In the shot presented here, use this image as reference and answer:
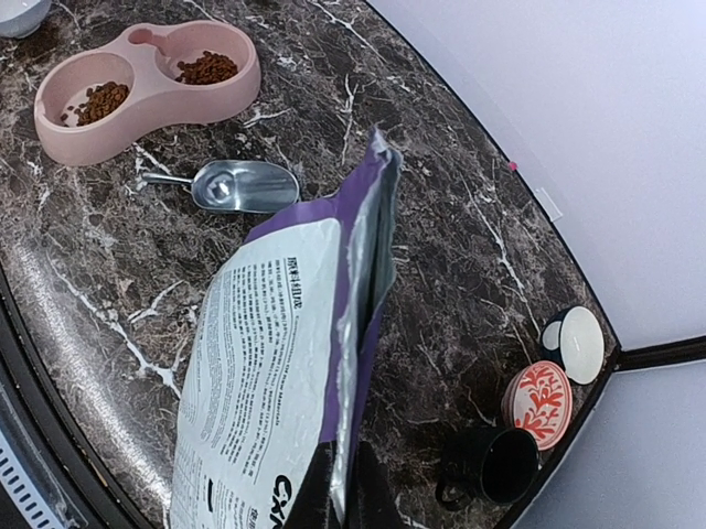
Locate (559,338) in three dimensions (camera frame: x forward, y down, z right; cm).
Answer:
(43.3, 9.6, 28.4)

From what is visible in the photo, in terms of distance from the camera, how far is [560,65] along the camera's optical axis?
44.4cm

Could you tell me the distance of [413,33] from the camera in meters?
0.606

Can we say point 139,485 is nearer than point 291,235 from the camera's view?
No

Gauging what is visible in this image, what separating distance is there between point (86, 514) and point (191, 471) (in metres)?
0.251

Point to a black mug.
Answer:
(491, 466)

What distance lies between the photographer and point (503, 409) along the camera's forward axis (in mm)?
427

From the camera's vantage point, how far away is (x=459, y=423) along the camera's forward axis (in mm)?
423

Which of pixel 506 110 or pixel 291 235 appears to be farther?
pixel 506 110

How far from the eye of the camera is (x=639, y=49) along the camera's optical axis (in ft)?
1.104

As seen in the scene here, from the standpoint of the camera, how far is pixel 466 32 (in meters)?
0.530

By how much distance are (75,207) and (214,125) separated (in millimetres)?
197

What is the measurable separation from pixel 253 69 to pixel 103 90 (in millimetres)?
203

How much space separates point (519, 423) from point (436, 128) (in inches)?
17.60

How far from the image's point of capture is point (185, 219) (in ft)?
1.279

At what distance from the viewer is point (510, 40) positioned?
48.1 centimetres

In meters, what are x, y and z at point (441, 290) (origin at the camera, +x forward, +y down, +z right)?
(0.468, 0.031, 0.125)

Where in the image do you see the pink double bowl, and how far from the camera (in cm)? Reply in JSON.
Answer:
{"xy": [156, 110], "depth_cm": 38.3}

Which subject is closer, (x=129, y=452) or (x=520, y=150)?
(x=129, y=452)
